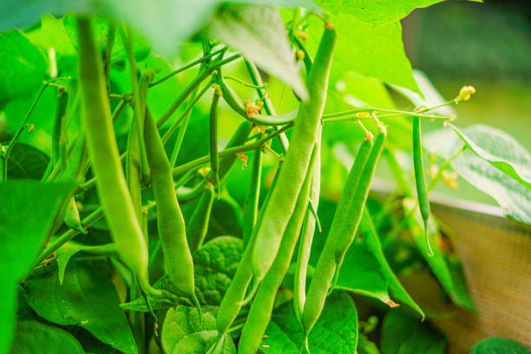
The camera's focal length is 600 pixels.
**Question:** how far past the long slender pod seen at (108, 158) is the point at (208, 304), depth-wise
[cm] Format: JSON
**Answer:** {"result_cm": 11}

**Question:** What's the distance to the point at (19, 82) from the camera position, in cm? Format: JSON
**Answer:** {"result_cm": 40}

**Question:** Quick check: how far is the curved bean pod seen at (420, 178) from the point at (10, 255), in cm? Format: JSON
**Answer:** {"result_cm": 20}

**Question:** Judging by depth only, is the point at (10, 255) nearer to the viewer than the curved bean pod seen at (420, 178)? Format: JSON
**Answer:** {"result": true}

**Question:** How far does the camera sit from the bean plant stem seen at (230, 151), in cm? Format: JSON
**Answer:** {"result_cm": 31}

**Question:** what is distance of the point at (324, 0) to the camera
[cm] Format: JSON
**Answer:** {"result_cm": 30}

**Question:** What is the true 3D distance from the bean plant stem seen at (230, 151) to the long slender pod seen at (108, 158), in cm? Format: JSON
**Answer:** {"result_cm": 8}

